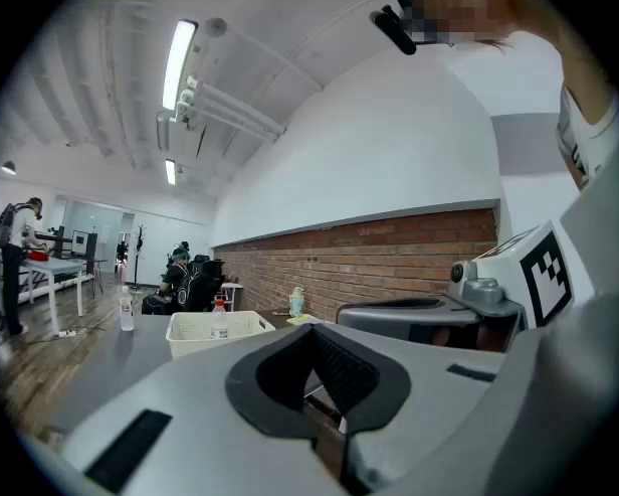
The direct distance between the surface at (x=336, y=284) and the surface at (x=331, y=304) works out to 146 mm.
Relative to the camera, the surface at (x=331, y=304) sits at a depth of 1002 mm.
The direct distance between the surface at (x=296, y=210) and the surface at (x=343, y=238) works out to 461 mm.
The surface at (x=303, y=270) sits 1247 mm from the camera.
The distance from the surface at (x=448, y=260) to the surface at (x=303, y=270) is 983 mm.
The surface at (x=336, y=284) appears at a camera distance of 1003 mm.
